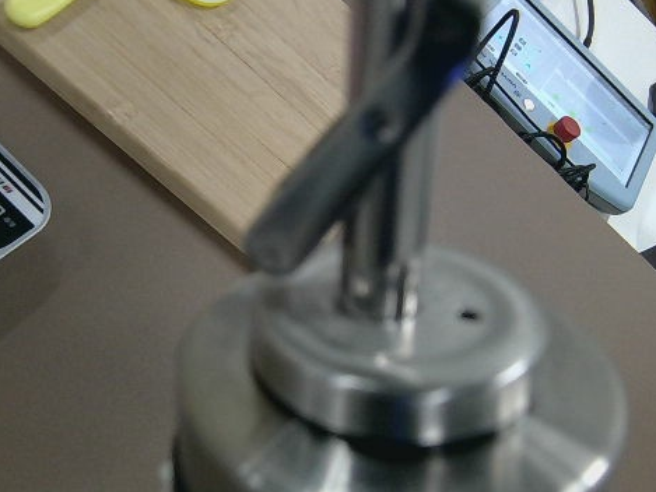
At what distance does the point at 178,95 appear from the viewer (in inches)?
15.58

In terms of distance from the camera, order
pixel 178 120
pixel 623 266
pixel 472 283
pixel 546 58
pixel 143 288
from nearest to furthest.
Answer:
pixel 472 283
pixel 143 288
pixel 178 120
pixel 623 266
pixel 546 58

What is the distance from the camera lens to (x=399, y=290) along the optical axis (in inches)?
5.39

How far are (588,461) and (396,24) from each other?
5.61 inches

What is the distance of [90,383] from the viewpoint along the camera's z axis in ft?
1.017

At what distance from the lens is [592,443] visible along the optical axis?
21.7cm

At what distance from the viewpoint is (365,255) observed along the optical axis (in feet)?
0.439

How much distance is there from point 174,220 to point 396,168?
0.272m

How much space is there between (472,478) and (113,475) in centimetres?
22.7

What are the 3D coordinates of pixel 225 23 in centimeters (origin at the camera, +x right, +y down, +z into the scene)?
(-7.0, -15.2, 44.3)

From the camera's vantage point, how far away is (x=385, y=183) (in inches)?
4.91

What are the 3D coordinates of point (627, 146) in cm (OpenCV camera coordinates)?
(37.1, -12.4, 83.5)

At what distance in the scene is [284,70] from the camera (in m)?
0.453

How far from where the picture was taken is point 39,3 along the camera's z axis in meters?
0.361

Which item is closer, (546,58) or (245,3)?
(245,3)

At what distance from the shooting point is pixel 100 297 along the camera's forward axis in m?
0.332

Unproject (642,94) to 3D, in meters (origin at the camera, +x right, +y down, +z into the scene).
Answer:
(0.462, -0.223, 0.991)

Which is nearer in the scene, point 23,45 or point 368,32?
point 368,32

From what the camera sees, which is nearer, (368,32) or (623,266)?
(368,32)

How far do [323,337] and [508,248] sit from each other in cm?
40.9

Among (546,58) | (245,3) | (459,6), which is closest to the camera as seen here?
(459,6)

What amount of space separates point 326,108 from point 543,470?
0.361m

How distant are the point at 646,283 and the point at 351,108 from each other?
553mm
